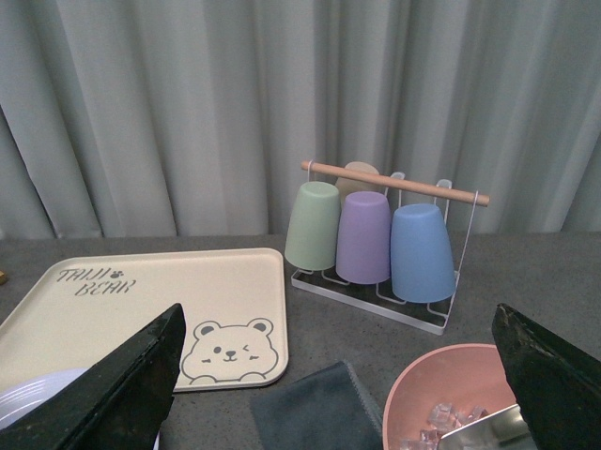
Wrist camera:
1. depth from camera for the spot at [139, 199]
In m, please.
About 0.663 m from the camera.
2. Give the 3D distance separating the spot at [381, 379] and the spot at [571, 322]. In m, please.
Roughly 0.289 m in a straight line.
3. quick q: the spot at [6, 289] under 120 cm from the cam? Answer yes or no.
Yes.
